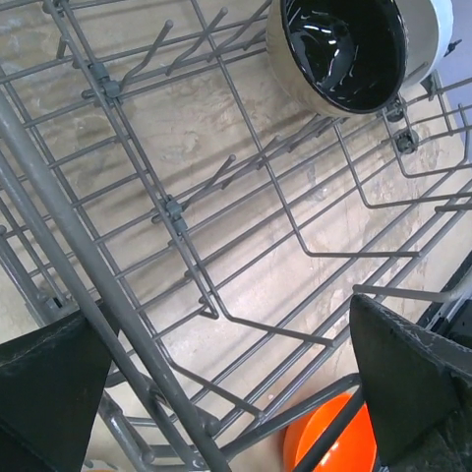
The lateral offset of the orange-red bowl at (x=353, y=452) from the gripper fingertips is 11.1 centimeters to the right.
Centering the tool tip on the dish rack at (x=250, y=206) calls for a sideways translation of 0.3 centimeters to the right.
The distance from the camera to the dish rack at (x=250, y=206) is 39.3 centimeters.
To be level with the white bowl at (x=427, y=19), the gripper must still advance 30.3 centimeters.
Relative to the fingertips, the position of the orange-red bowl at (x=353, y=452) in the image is lower.
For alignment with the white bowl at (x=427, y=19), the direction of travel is right.
